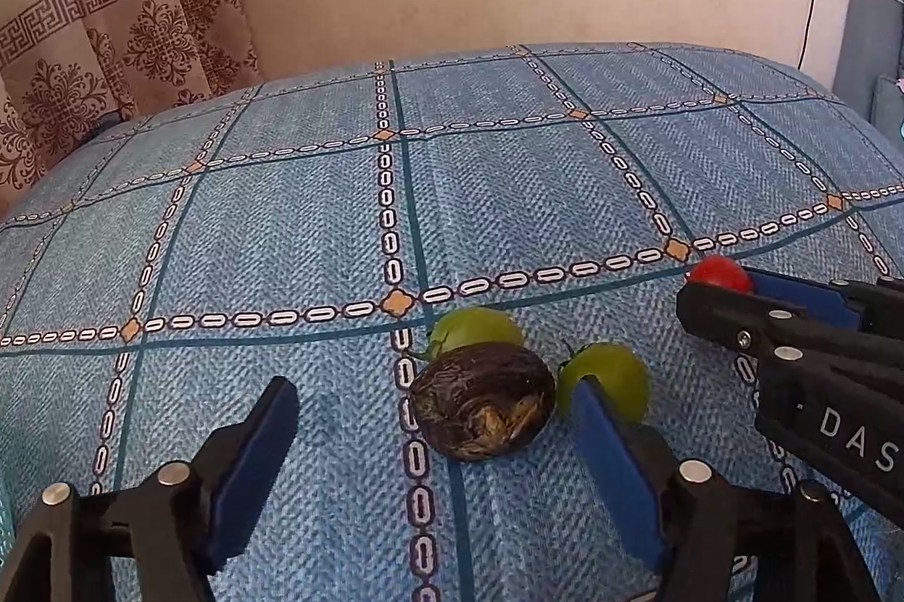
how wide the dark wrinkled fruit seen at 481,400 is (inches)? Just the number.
1.6
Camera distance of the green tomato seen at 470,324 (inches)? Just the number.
5.4
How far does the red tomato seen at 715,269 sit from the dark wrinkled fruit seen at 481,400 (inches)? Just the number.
3.8
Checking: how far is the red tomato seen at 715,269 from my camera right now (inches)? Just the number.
5.3
